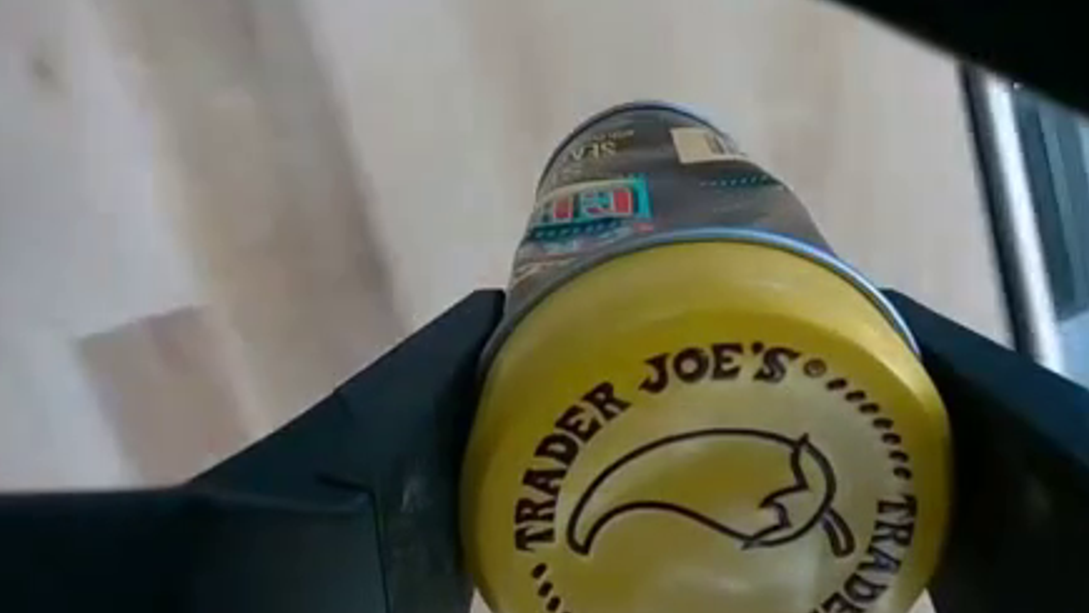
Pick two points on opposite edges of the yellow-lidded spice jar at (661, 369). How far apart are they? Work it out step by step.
Actual size: about 4.3 cm
Edges: (484, 369), (925, 369)
Size in the image = 925 - 484 = 441 px
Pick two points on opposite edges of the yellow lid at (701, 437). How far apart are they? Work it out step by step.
Actual size: about 4.5 cm
Edges: (471, 437), (947, 437)
Size in the image = 947 - 471 = 476 px
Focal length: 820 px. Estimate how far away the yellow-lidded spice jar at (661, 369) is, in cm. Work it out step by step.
Depth = focal length * actual size / size in the image = 820 * 4.3 / 441 = 8.0 cm
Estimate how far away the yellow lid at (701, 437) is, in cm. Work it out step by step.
Depth = focal length * actual size / size in the image = 820 * 4.5 / 476 = 7.8 cm
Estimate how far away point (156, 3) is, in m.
0.270
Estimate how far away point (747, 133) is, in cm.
26.6
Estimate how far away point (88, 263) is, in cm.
27.8
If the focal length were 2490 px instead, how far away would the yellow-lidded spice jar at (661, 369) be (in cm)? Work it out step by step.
Depth = focal length * actual size / size in the image = 2490 * 4.3 / 441 = 24.3 cm
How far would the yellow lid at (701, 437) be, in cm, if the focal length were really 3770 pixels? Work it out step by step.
Depth = focal length * actual size / size in the image = 3770 * 4.5 / 476 = 35.6 cm
